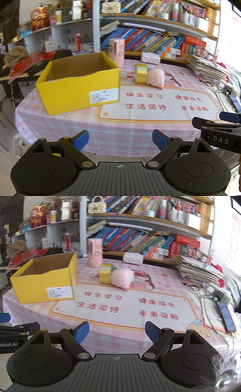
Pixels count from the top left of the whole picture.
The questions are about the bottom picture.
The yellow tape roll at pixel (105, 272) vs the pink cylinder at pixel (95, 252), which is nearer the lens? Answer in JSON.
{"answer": "yellow tape roll"}
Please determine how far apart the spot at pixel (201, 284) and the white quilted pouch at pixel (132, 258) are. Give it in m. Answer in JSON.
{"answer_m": 0.437}
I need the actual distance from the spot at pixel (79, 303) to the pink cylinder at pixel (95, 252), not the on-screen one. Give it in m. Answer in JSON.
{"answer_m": 0.325}
